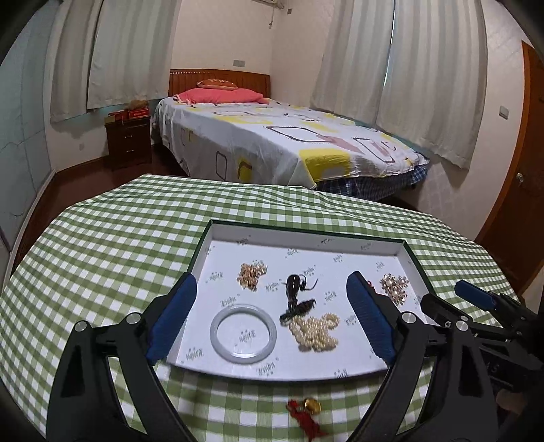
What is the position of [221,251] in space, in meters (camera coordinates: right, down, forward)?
(-0.073, 0.047, 0.295)

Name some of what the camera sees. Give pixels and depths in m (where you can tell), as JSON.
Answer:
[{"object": "cord", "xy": [294, 292]}, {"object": "green checked tablecloth", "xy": [119, 238], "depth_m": 0.281}, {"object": "white tray", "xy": [306, 234], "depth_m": 0.312}, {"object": "door", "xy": [524, 204]}, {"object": "bed", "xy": [272, 143], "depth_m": 0.585}, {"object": "nightstand", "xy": [129, 143], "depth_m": 1.547}]

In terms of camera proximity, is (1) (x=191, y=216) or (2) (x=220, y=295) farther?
(1) (x=191, y=216)

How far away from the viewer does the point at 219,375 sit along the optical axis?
0.15 m

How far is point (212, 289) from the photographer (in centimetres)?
24.0

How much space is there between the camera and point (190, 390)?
136 millimetres

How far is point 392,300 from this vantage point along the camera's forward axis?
24.8cm

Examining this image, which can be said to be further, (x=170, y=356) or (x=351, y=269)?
(x=351, y=269)

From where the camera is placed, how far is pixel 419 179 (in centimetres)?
121.0

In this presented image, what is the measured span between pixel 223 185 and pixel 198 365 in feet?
1.38

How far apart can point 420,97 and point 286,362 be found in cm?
182.1

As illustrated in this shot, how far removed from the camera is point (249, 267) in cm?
27.7

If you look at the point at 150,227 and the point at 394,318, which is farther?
the point at 150,227

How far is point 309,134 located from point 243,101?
1.44 metres

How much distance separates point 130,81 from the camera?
1.39 m

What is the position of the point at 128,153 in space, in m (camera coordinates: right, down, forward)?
(-1.377, -0.631, 1.590)

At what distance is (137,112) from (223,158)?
1.47 metres

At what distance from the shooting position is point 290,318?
218 mm
